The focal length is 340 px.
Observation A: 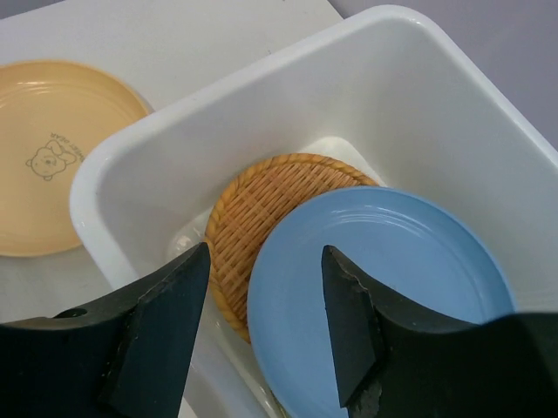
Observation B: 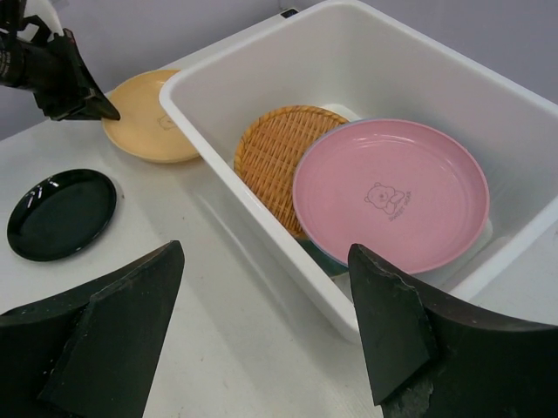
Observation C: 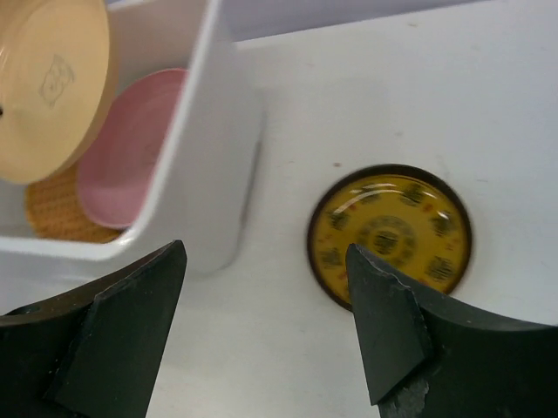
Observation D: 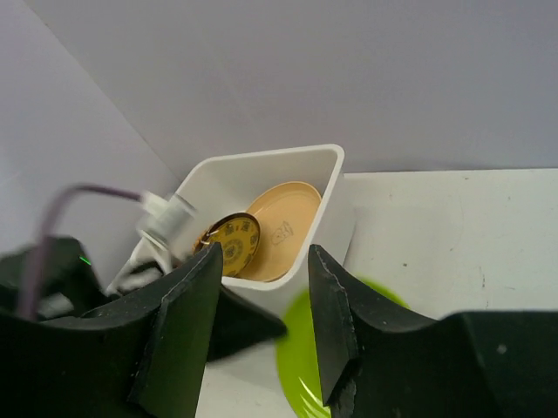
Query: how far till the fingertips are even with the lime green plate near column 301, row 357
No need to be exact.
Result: 19 millimetres.
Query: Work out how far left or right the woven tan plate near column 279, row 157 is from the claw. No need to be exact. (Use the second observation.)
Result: 5 millimetres to the right.
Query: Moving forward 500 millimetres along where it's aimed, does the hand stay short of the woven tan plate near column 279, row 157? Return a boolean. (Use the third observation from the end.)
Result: False
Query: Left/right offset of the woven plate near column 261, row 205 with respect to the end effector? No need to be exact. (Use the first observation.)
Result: 10 millimetres to the left.
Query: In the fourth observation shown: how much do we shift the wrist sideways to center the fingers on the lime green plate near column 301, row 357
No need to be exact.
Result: 27 millimetres to the right.
